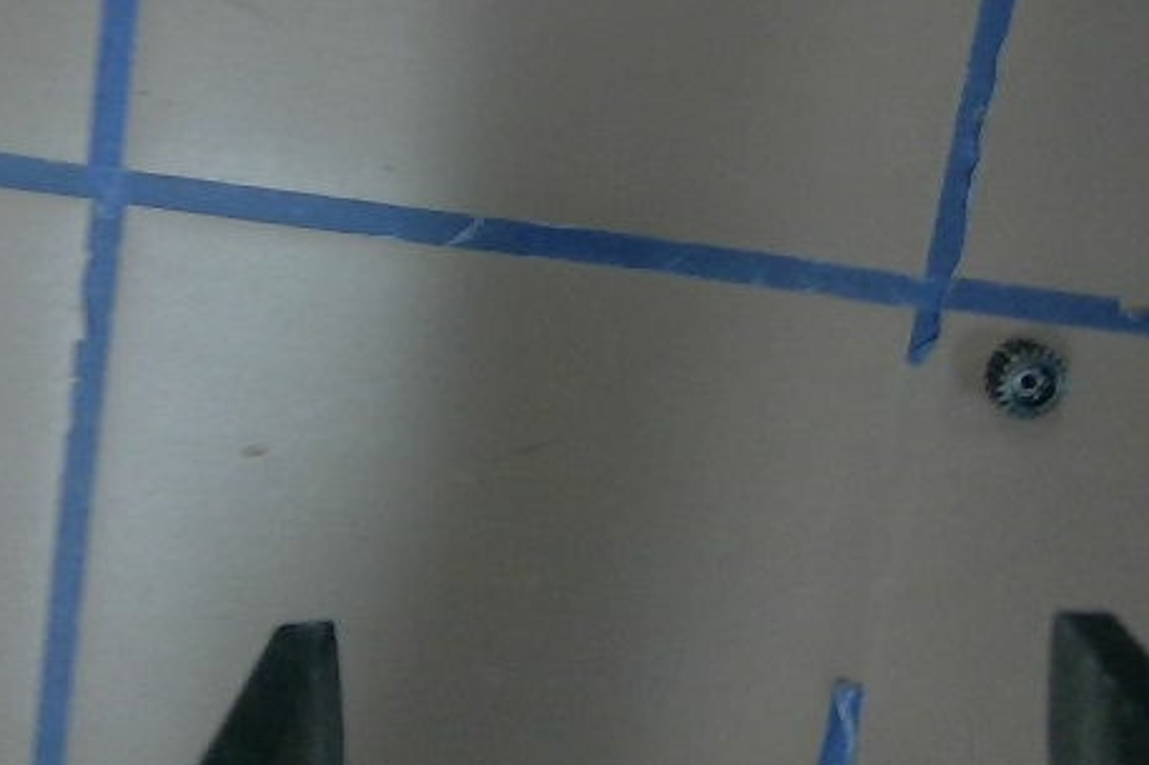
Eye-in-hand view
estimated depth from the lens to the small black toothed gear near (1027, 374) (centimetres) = 34.0
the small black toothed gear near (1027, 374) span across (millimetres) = 22
